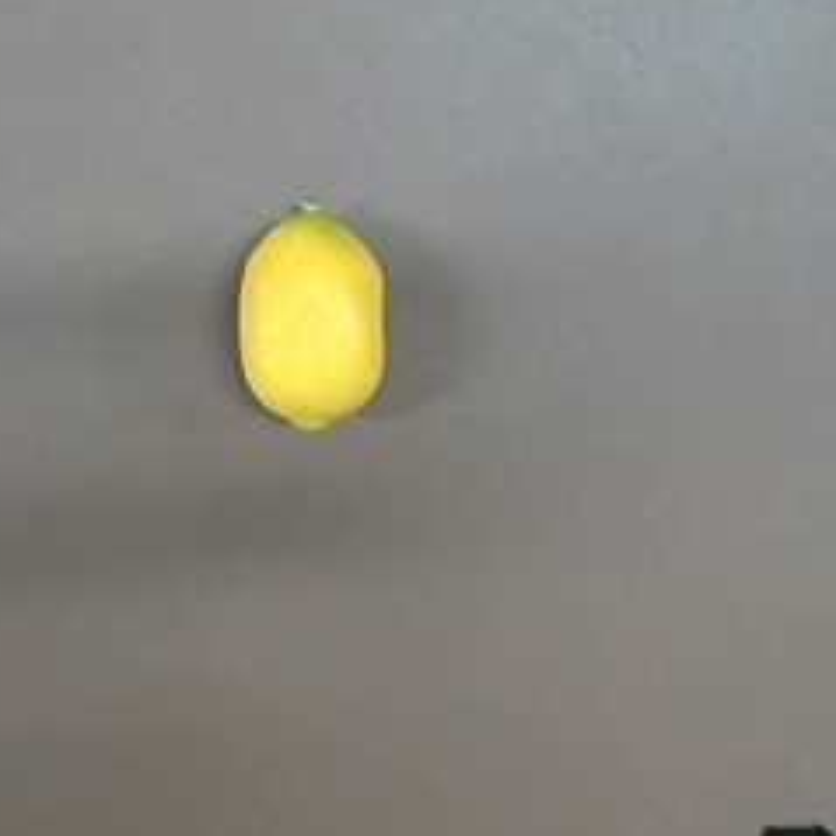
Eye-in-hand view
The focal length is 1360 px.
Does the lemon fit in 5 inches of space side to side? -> yes
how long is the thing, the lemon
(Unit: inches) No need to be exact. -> 4 inches
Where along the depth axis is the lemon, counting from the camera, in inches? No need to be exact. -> 21 inches
